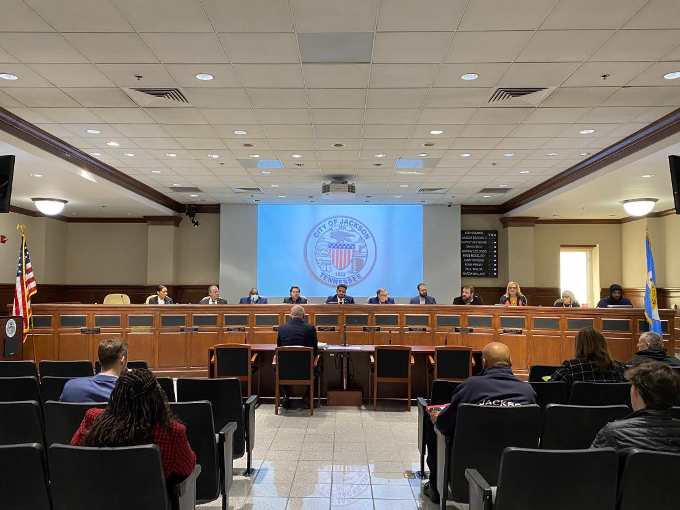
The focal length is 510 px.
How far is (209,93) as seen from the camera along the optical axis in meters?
5.80

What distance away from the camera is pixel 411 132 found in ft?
23.7

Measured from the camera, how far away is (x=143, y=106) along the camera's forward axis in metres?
6.15

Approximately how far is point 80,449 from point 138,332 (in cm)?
737

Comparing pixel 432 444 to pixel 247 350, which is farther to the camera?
pixel 247 350

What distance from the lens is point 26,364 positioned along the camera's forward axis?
15.3 ft

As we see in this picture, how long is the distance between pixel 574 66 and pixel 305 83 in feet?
8.95

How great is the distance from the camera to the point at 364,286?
41.4 feet

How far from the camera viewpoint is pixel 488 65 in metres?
5.12

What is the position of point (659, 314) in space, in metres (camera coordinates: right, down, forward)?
(5.41, 1.01, 8.76)

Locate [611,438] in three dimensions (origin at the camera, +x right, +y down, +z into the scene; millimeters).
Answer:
(1207, 816, 2292)

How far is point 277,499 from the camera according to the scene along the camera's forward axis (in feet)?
11.5

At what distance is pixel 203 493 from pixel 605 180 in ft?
28.3

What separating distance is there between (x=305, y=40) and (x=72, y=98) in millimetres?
3090

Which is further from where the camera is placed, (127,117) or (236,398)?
(127,117)

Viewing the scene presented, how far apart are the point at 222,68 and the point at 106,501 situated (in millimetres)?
4305

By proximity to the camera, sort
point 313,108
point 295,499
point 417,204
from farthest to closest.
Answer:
point 417,204 > point 313,108 > point 295,499

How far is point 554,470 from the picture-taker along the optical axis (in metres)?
1.97

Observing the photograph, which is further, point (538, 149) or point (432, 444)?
point (538, 149)

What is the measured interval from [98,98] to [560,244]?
12.1 metres

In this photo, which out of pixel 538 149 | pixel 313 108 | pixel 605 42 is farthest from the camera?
pixel 538 149

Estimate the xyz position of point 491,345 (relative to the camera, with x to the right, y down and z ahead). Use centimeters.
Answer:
(100, 60, 338)

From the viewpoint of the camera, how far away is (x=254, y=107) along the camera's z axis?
6.23 metres
